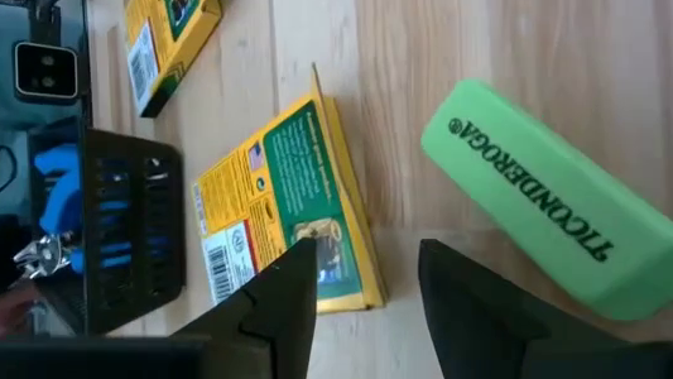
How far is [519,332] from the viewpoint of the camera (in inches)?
2.40

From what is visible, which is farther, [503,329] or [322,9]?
[322,9]

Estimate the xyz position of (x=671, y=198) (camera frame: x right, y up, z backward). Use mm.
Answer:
(62, -2, -77)

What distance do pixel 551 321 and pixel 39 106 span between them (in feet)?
1.319

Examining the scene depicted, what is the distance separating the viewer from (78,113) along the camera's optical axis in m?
0.354

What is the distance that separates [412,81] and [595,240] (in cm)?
6.2

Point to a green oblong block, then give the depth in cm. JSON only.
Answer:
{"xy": [563, 202], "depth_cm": 8.0}

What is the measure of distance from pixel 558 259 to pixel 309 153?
78 mm

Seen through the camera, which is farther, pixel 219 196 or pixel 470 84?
pixel 219 196

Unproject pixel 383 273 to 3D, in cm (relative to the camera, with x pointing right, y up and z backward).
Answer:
(1.4, -2.6, -12.6)

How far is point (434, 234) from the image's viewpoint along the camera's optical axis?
0.113 metres

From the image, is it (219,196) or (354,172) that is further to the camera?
(219,196)

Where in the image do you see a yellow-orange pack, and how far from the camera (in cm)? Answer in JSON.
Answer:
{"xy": [292, 202], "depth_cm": 14.0}

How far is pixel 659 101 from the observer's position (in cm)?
7.7

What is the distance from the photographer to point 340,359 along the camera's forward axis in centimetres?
14.1

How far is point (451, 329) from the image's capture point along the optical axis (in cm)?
8.3

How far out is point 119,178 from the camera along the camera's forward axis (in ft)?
0.652

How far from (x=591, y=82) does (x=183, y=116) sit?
19.5cm

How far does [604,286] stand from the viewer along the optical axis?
0.075 meters
